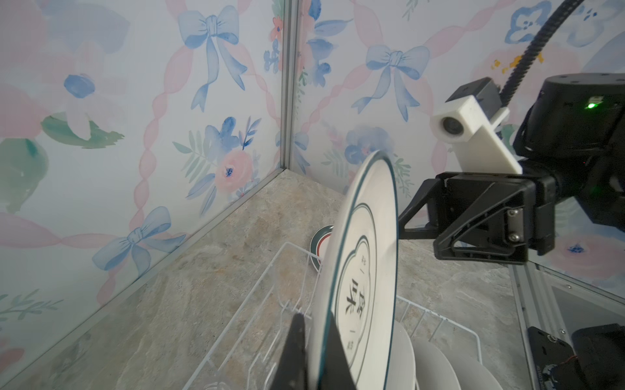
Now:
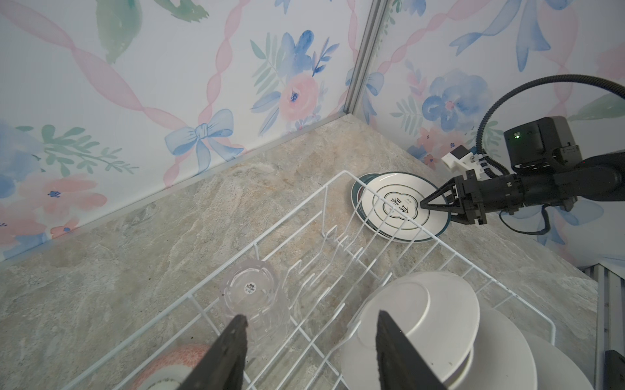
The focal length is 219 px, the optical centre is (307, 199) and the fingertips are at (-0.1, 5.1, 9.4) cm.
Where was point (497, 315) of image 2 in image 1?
[432, 348]
